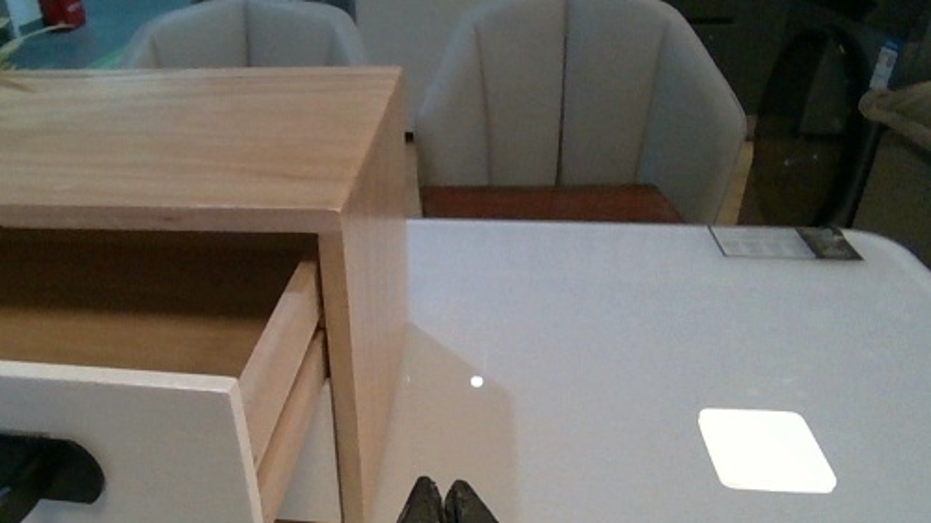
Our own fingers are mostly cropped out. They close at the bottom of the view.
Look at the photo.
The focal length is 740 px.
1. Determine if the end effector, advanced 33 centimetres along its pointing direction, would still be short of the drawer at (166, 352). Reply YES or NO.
NO
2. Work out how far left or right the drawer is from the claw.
11.9 centimetres to the left
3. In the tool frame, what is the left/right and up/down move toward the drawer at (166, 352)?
11.9 centimetres to the left and 12.7 centimetres down
